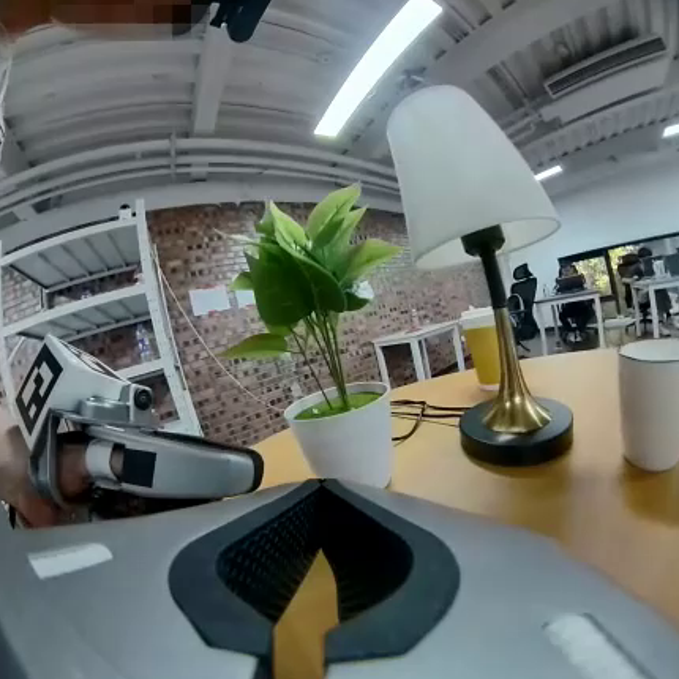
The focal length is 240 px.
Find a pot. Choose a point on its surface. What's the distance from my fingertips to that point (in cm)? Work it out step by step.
Where the fingertips would meet: at (309, 476), depth ≈ 10.7 cm
Pot: at (341, 431), depth ≈ 18.6 cm
Forward = object depth − fingertip depth = 18.6 − 10.7 = 7.9 cm
Right of the fingertips ≈ 2.1 cm
Down from the fingertips ≈ 0.1 cm
Distance = √(forward² + right² + down²) = √(7.9² + 2.1² + 0.1²) = 8.2 cm
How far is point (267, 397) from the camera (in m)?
2.092
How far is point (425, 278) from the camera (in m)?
3.170
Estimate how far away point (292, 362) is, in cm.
221.9
